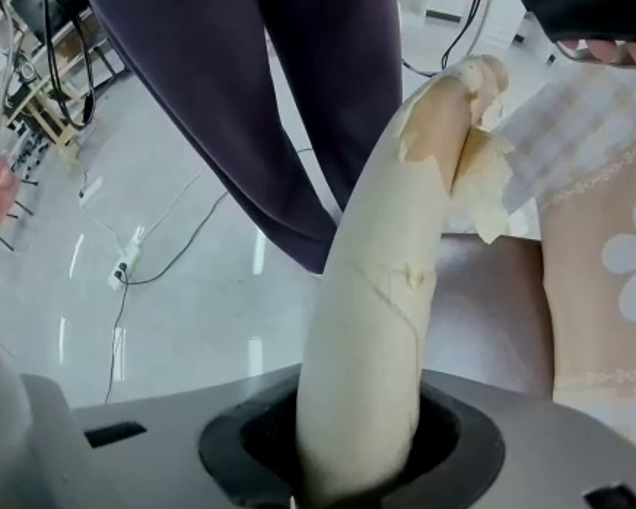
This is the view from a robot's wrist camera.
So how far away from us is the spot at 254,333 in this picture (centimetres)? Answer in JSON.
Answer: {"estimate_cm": 70.7}
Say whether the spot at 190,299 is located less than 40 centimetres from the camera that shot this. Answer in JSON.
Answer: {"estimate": false}
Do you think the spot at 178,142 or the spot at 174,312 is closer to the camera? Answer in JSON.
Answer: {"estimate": "spot at 174,312"}
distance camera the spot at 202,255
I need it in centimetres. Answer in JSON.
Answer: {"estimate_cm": 80.7}
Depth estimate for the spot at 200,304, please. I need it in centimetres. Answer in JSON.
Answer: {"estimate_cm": 75.8}
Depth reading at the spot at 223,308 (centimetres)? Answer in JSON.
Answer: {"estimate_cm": 74.2}
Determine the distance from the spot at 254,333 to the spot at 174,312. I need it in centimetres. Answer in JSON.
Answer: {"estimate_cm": 33.4}
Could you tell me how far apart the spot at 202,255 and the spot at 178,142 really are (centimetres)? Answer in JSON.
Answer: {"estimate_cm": 66.7}
